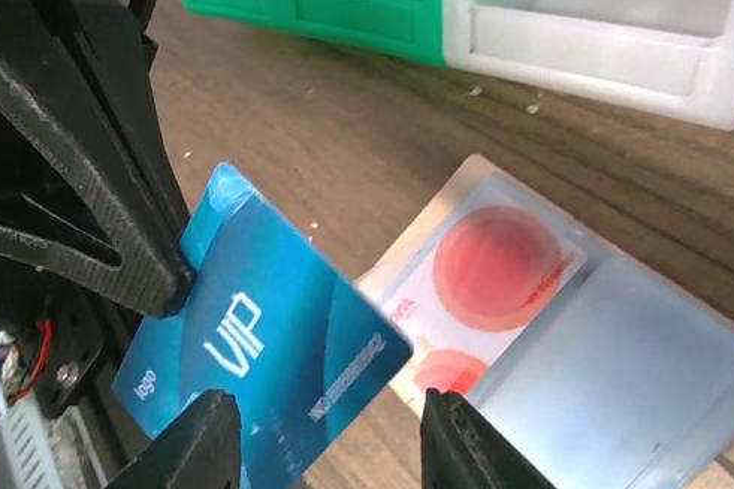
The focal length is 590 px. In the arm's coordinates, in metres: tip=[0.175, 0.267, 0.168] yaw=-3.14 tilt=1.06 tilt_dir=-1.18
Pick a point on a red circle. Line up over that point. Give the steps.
Red circle: pixel (498, 257)
Going straight down, the gripper lands at: (564, 480)
Gap right in the picture ~ -0.011 m
Gap up in the picture ~ 0.086 m
Picture right, in the arm's axes = (cos(yaw), sin(yaw)) = (cos(-3.14), sin(-3.14)) = (-1.000, -0.002)
Picture up, in the arm's axes = (-sin(yaw), cos(yaw)) = (0.002, -1.000)
Move = gap right * picture right + gap up * picture up = -0.011 * (-1.000, -0.002) + 0.086 * (0.002, -1.000) = (0.011, -0.086) m
Target = tip + move = (0.175, 0.267) + (0.011, -0.086) = (0.186, 0.181) m
Distance to move = sqrt(0.011**2 + (-0.086)**2) = 0.087 m
Lined up to begin with (within 0.02 m)? 0.087 >= 0.02, so no
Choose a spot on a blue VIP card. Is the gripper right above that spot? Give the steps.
Blue VIP card: pixel (272, 329)
Going straight down, the gripper lands at: (564, 480)
Gap right in the picture ~ -0.020 m
Gap up in the picture ~ 0.021 m
Picture right, in the arm's axes = (cos(yaw), sin(yaw)) = (cos(-3.14), sin(-3.14)) = (-1.000, -0.002)
Picture up, in the arm's axes = (-sin(yaw), cos(yaw)) = (0.002, -1.000)
Move = gap right * picture right + gap up * picture up = -0.020 * (-1.000, -0.002) + 0.021 * (0.002, -1.000) = (0.020, -0.021) m
Target = tip + move = (0.175, 0.267) + (0.020, -0.021) = (0.195, 0.246) m
Distance to move = sqrt(0.020**2 + (-0.021)**2) = 0.029 m
Lined up (within 0.02 m)? 0.029 >= 0.02, so no
